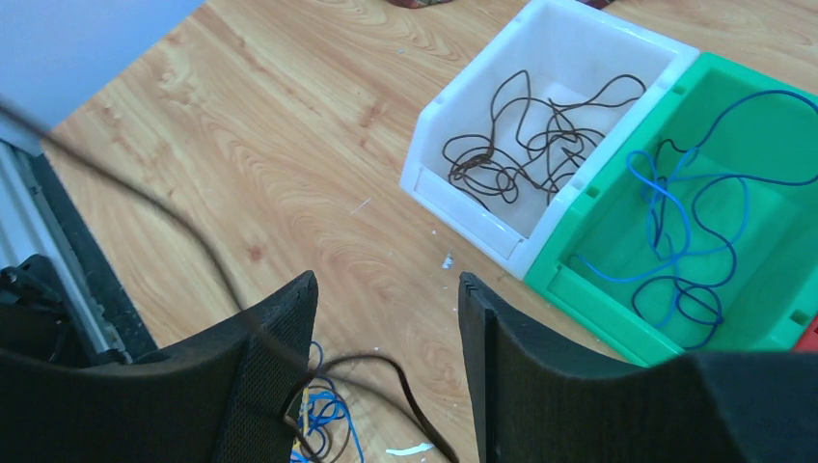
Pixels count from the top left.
If a curtain were drawn across the photo starting from the left edge, would the green plastic bin at (762, 145) be hidden before the centre is? Return JSON.
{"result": "no"}
Is a right pan the correct fix for the green plastic bin at (762, 145) being off-centre? Return JSON.
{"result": "yes"}
